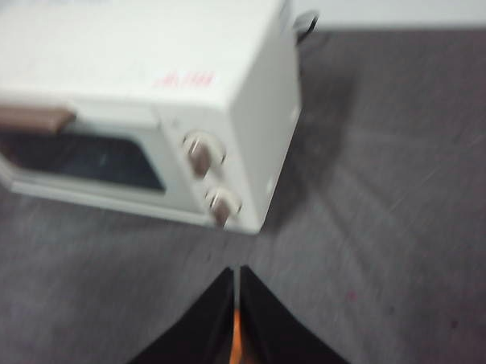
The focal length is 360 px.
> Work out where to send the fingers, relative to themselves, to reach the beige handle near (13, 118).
0.190 m left, 0.018 m up, 0.210 m forward
